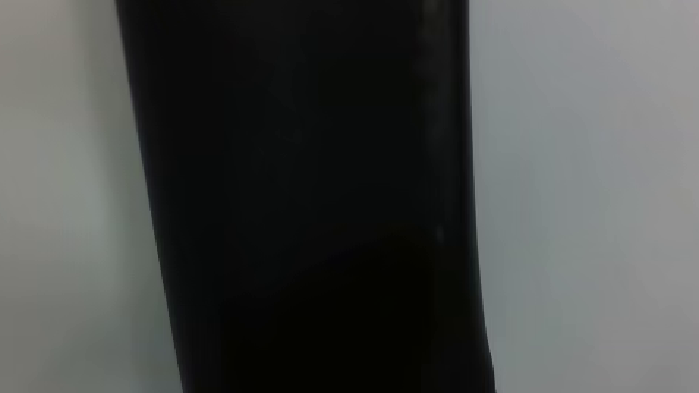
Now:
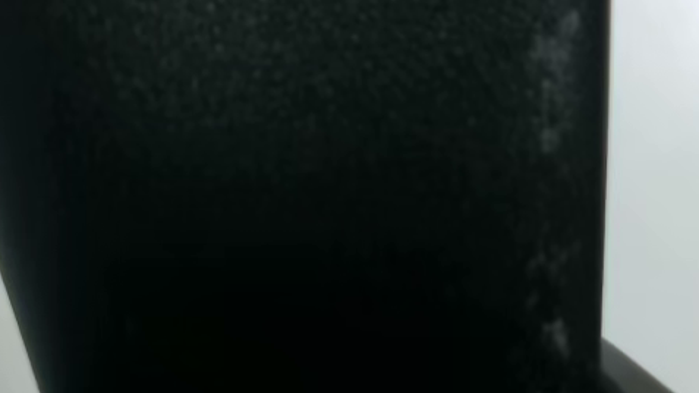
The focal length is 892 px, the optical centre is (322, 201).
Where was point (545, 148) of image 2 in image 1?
moved
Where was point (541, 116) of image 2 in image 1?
moved
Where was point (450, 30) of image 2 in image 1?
moved
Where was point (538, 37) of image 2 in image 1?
moved
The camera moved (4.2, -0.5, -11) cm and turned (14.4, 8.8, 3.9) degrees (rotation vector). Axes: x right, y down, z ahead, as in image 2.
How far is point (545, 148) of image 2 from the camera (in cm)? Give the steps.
Same point in image 1: it moved, so can't triangulate
Depth ≈ 8.3 cm
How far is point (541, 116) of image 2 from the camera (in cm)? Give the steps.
Same point in image 1: it moved, so can't triangulate
Depth ≈ 8.2 cm
